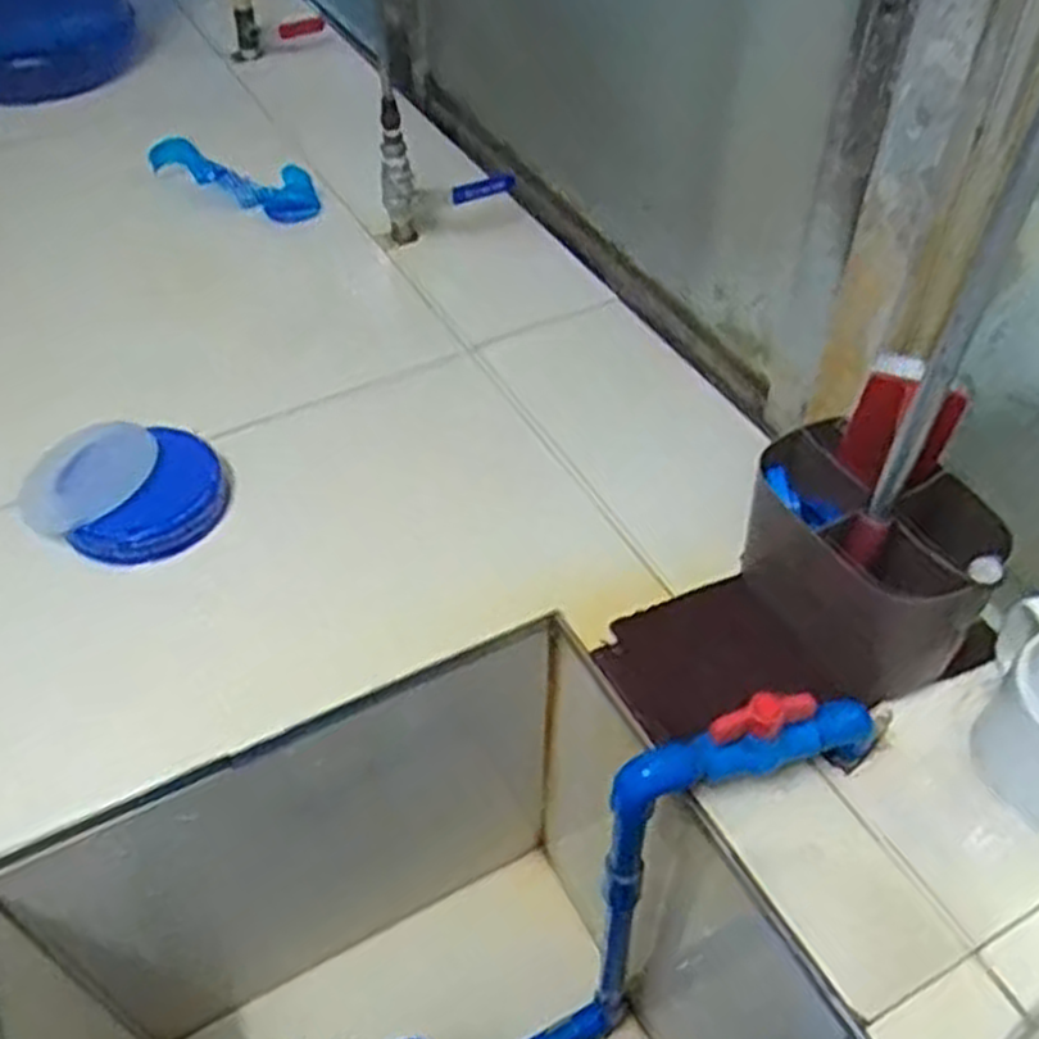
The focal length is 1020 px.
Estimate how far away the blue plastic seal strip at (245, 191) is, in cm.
106.0
